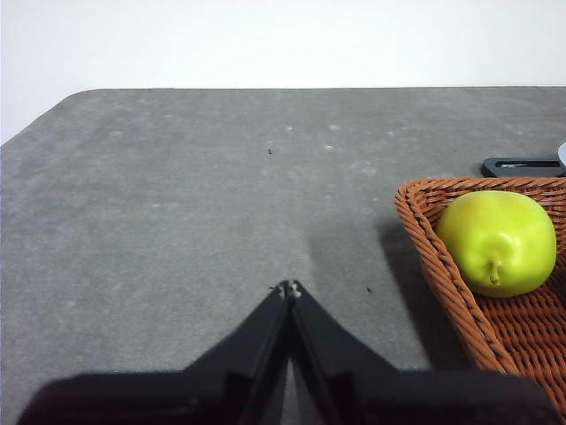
Question: What distance is the spot at 414,189 from the camera at?
Answer: 30.4 centimetres

Question: Given the spot at 176,305 and the green pear at 499,243, return the one closer to the camera.
Answer: the green pear at 499,243

Question: From where this photo was taken, how far away is the brown wicker basket at 443,257?
Answer: 24.4 centimetres

